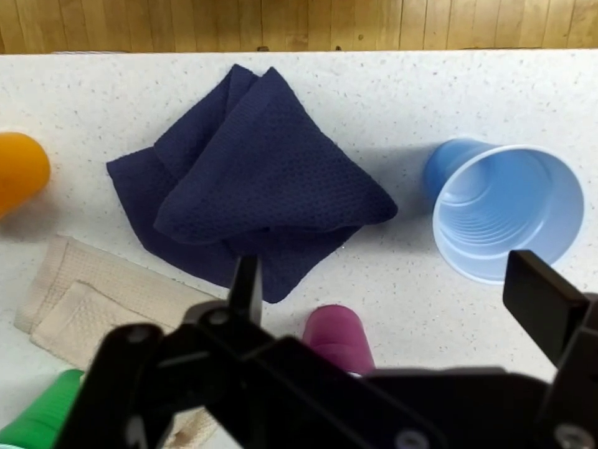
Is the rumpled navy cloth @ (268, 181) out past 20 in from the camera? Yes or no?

no

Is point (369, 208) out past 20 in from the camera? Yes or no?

no

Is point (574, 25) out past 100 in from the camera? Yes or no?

no

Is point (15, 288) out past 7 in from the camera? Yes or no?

yes

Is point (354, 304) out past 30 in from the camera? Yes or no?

no

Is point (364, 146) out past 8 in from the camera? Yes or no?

yes

